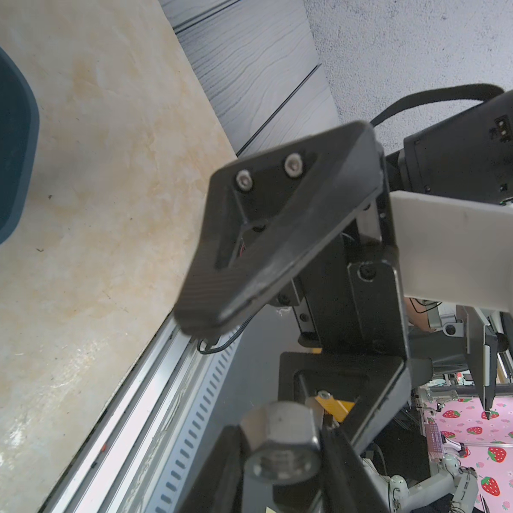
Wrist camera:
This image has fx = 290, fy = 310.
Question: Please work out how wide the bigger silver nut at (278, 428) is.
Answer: Around 0.8 in.

